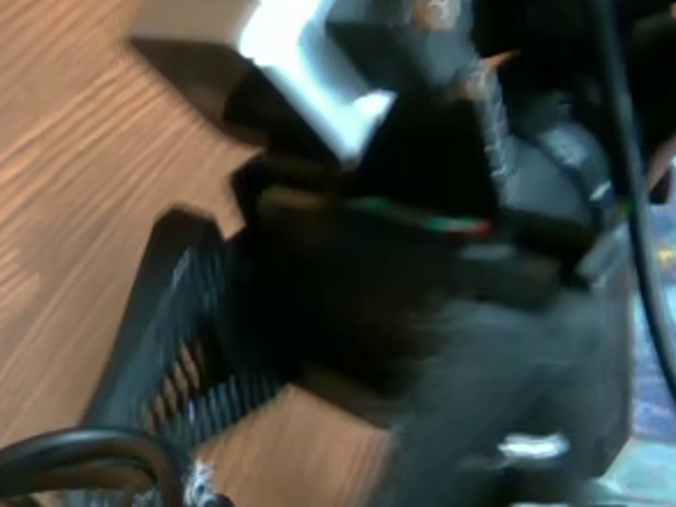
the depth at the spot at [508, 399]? 14 cm
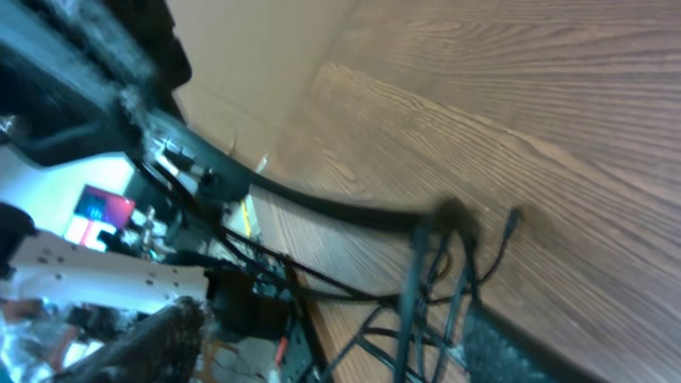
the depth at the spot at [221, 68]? 88 cm
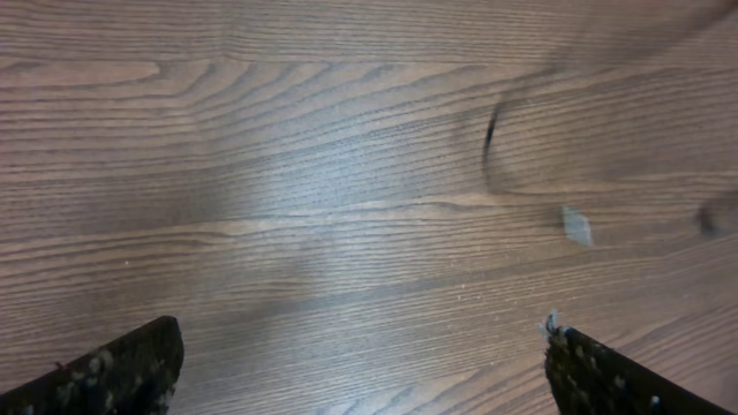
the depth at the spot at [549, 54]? 38 cm
